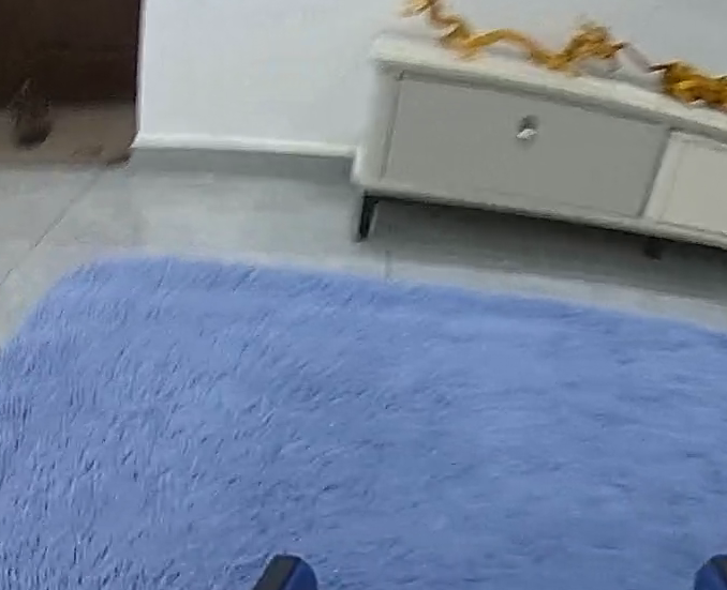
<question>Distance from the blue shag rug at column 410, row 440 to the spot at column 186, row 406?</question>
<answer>0.3 ft</answer>
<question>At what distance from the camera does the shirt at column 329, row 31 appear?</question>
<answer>No shirt in view, so I can't say.</answer>
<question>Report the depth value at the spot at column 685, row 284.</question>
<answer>4.8 ft</answer>
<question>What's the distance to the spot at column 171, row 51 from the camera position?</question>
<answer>5.0 ft</answer>
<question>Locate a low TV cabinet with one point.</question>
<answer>column 667, row 172</answer>
